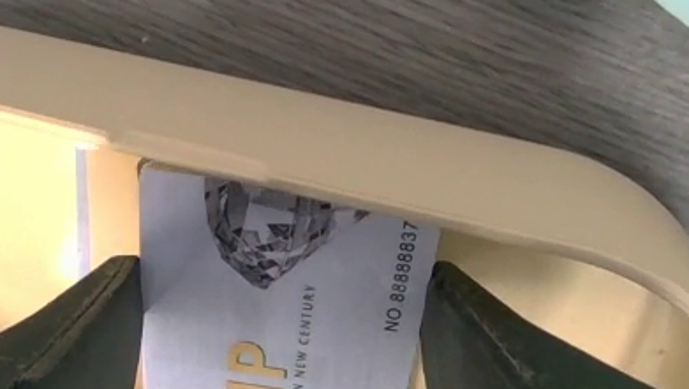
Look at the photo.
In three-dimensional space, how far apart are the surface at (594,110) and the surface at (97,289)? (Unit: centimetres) Roughly 9.3cm.
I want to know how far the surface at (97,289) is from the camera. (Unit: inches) Around 4.8in.
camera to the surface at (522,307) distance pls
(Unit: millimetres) Somewhere near 160mm.
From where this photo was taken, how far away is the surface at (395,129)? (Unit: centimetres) 13.5cm, roughly.
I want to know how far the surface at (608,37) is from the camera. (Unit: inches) 5.3in or so.
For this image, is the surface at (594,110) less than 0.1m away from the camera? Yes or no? No.
